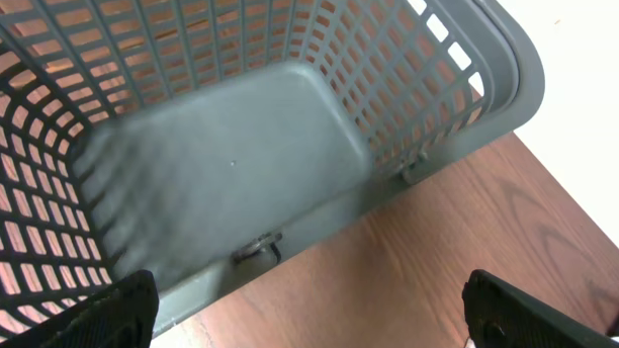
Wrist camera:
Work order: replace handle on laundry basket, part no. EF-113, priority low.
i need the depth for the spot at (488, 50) roughly 259 millimetres
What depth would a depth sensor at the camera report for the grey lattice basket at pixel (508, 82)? roughly 246 millimetres
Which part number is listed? The part number listed is EF-113.
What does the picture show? A grey plastic basket with slotted sides lies on a brown wood-look surface, with dark gripper tips at the lower edge.
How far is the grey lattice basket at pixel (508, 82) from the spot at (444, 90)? roughly 76 millimetres
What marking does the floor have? The floor has a brown wood-grain pattern.
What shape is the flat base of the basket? It is a rectangle with rounded corners.
